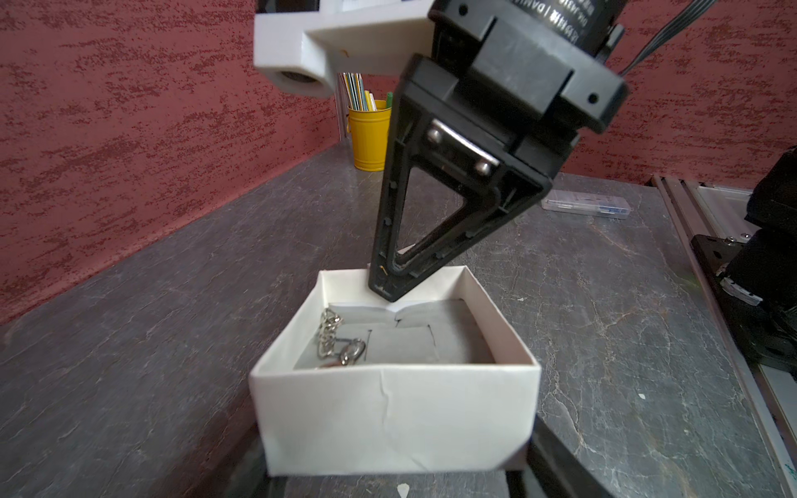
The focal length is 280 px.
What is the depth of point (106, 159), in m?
0.383
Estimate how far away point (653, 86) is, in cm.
49.2
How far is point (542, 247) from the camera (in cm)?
40.2
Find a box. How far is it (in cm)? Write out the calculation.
Location: (369, 419)
Opposite edges: (249, 375), (539, 366)
Span in pixels = sqrt((539 - 249)**2 + (375 - 366)**2) = 290 px
Actual span ~ 7.0 cm
Depth = focal length * actual span / span in pixels = 280 * 7.0 / 290 = 6.8 cm
